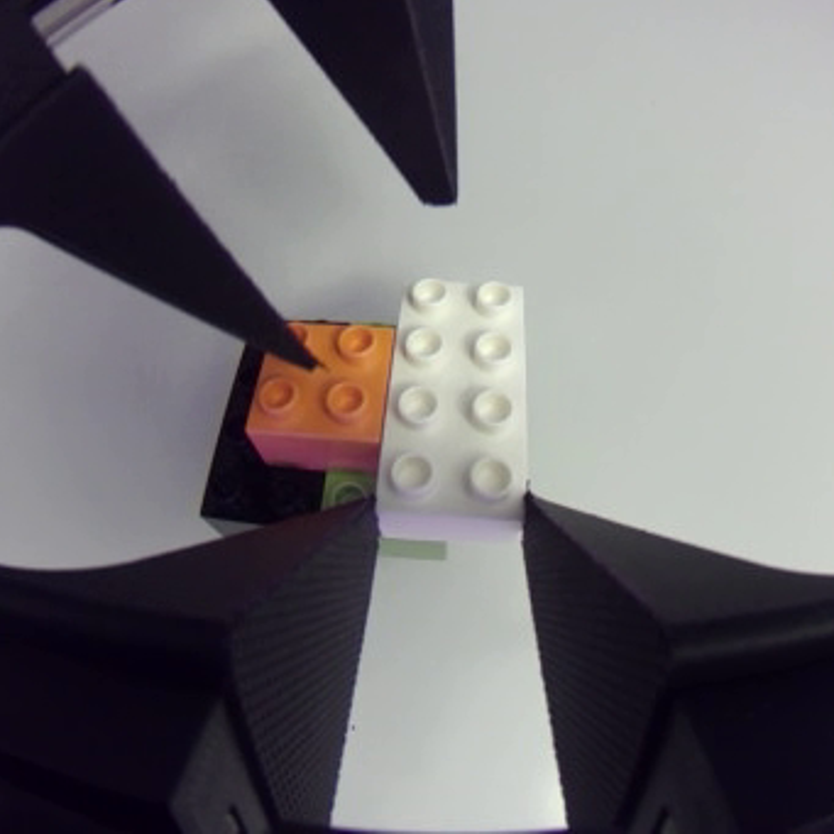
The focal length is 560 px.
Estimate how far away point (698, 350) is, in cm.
21.7
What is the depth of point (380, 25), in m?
0.106
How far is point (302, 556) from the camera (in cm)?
6.7
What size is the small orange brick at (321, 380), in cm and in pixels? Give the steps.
Real size ≈ 3.6 cm
Edges: (309, 467), (329, 324)
Size in pixels = sqrt((329 - 309)^2 + (467 - 324)^2) = 144 px
